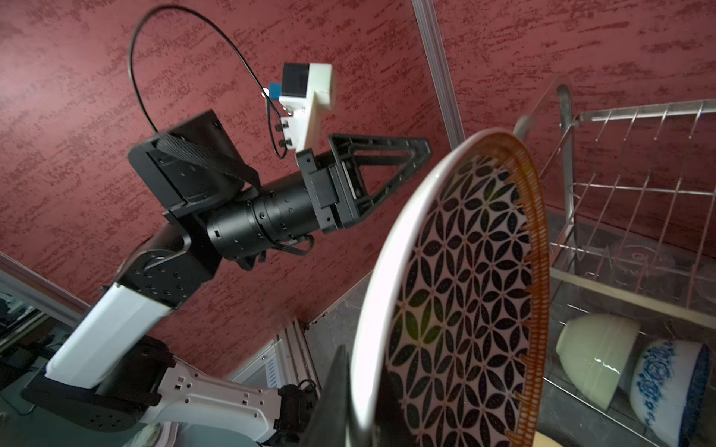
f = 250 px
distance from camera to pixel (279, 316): 77.5 centimetres
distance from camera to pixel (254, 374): 72.8 centimetres
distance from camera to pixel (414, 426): 8.0 centimetres
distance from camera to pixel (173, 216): 21.8 centimetres
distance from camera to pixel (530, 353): 17.2 centimetres
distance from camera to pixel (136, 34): 26.8 centimetres
